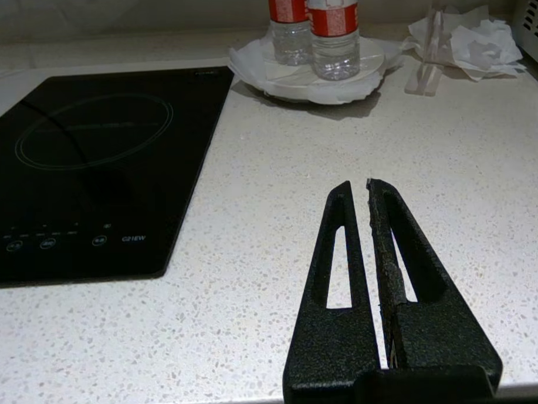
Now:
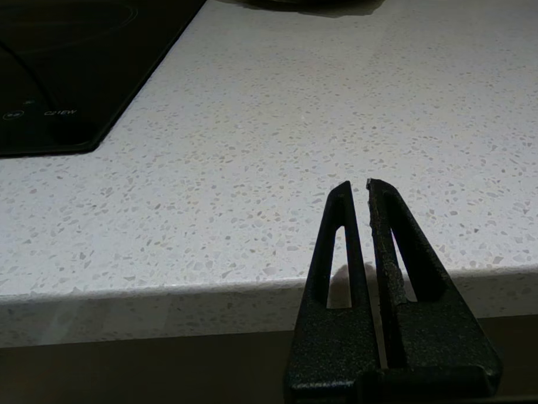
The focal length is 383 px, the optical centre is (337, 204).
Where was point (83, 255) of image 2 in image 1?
[174, 375]
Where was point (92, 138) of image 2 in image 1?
[162, 266]
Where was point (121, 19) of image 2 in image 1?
[160, 119]
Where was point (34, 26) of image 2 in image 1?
[90, 127]
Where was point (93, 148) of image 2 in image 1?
[163, 273]
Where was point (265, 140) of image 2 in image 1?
[289, 267]
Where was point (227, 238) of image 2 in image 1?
[269, 361]
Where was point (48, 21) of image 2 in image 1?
[100, 121]
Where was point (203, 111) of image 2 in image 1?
[240, 234]
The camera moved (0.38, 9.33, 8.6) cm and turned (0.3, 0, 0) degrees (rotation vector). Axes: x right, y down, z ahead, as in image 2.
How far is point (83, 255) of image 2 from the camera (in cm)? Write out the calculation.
In image 1: (174, 375)
Lens distortion: small
Corrected for the turn = (174, 375) rotated by (-0.3, 0, 0) degrees = (174, 377)
Disparity in y = 377 - 255 = 122 px
Pixels from centre = 377 - 204 = 173 px
Depth = (focal length × move down - pixels from centre × move ahead) / disparity = (383 × 9.33 - 173 × 8.6) / 122 = (3573.39 - 1487.8) / 122 = 2085.59 / 122 = 17.1 cm
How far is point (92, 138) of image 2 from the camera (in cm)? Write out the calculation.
In image 1: (162, 266)
Lens distortion: small
Corrected for the turn = (162, 266) rotated by (-0.3, 0, 0) degrees = (162, 268)
Disparity in y = 268 - 138 = 130 px
Pixels from centre = 268 - 204 = 64 px
Depth = (focal length × move down - pixels from centre × move ahead) / disparity = (383 × 9.33 - 64 × 8.6) / 130 = (3573.39 - 550.4) / 130 = 3022.99 / 130 = 23.3 cm
